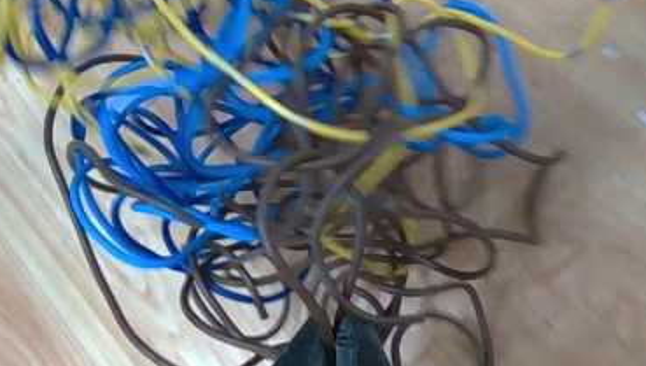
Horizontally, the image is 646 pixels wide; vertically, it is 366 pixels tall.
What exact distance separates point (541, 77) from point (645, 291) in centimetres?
5.7

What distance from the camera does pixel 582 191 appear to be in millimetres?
172

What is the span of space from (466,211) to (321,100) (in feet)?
0.155

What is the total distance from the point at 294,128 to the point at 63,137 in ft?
0.375

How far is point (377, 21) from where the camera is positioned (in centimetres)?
18.8

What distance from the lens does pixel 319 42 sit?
16.7cm

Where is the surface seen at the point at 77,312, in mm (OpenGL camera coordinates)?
(-72, -39, -226)

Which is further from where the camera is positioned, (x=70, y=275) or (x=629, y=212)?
(x=70, y=275)

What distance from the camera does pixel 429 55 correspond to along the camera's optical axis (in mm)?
193

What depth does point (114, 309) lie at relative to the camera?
21.7cm

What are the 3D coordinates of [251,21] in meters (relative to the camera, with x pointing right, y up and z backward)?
(-0.014, 0.032, -0.156)

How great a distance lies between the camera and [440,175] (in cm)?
18.7

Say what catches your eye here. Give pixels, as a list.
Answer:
- brown strand (323, 296)

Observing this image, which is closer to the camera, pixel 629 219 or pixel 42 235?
pixel 629 219

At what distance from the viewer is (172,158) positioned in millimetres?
168

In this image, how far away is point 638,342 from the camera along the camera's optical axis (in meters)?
0.160

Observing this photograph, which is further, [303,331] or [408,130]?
[408,130]

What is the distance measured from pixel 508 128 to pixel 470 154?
13mm
